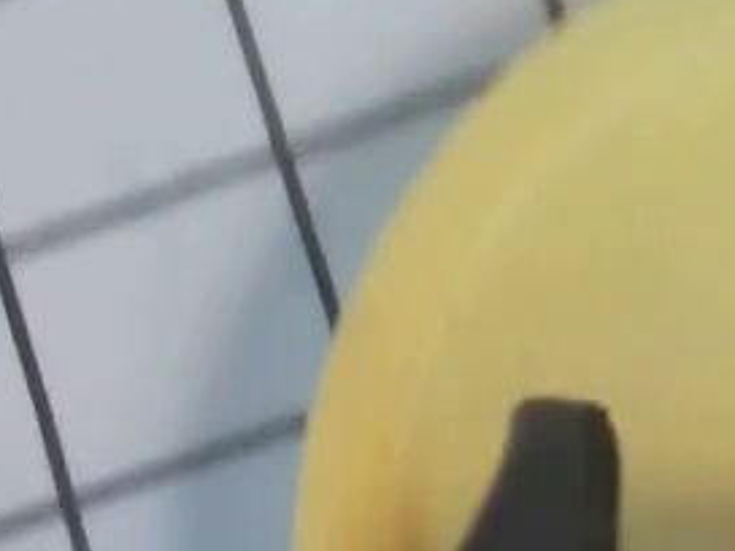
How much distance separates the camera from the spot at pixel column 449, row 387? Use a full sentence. The spot at pixel column 449, row 387 sits 25 centimetres from the camera.
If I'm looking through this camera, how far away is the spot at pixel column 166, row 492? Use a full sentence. Judging by eye, the spot at pixel column 166, row 492 is 26 centimetres from the camera.
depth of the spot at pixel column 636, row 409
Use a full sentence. The spot at pixel column 636, row 409 lies at roughly 25 centimetres from the camera.
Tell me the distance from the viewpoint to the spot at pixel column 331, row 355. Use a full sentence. Measured from the camera, the spot at pixel column 331, row 355 is 24 centimetres away.
